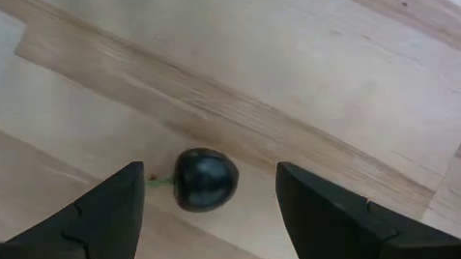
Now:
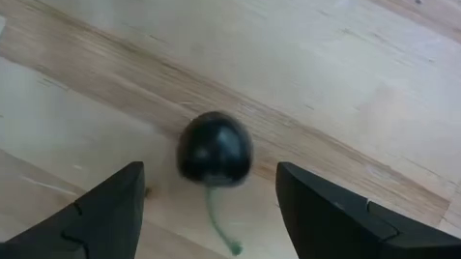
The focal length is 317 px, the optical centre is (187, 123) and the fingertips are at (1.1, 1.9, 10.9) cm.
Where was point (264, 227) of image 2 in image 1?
[260, 214]
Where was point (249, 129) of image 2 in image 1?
[245, 124]
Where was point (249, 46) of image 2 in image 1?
[246, 48]
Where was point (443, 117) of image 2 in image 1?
[427, 112]
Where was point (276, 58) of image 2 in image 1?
[271, 58]
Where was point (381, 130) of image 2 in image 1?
[368, 124]
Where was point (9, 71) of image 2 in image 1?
[29, 71]
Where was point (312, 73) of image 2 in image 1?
[304, 72]
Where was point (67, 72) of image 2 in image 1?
[81, 72]
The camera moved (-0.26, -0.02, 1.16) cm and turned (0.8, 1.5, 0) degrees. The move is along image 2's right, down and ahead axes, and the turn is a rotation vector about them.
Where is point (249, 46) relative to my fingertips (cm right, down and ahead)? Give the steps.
In image 1: (246, 48)
Lens distortion: small
Without the rotation = (246, 48) rotated by (-0.8, -1.5, 0) degrees = (237, 53)
Parallax in x = 237 − 249 = -12 px
Pixels from centre = 237 − 187 = 50 px
Depth = (focal length × move right − pixels from centre × move ahead) / parallax = (317 × (-0.26) − 50 × 1.16) / (-12) = (-82.42 − 58) / (-12) = -140.42 / (-12) = 11.7 cm
Right of the camera = (x − centre x) × depth / focal length = (249 − 187) × 11.7 / 317 = 2.3 cm
Down from the camera = (y − centre y) × depth / focal length = (46 − 123) × 11.7 / 317 = -2.8 cm
From the fingertips = (right, down, depth) − fingertips = (2.3, -2.8, 11.7) − (1.1, 1.9, 10.9) = (1.2, -4.7, 0.8) cm
Between the fingers? no
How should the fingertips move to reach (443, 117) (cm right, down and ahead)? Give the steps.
In image 1: (427, 112)
Lens distortion: small
Without the rotation = (427, 112) rotated by (-0.8, -1.5, 0) degrees = (414, 117)
Parallax in x = 414 − 443 = -29 px
Pixels from centre = 414 − 187 = 227 px
Depth = (focal length × move right − pixels from centre × move ahead) / parallax = (317 × (-0.26) − 227 × 1.16) / (-29) = (-82.42 − 263.32) / (-29) = -345.74 / (-29) = 11.9 cm
Right of the camera = (x − centre x) × depth / focal length = (443 − 187) × 11.9 / 317 = 9.6 cm
Down from the camera = (y − centre y) × depth / focal length = (117 − 123) × 11.9 / 317 = -0.2 cm
From the fingertips = (right, down, depth) − fingertips = (9.6, -0.2, 11.9) − (1.1, 1.9, 10.9) = (8.5, -2.1, 1.0) cm
Between the fingers? no
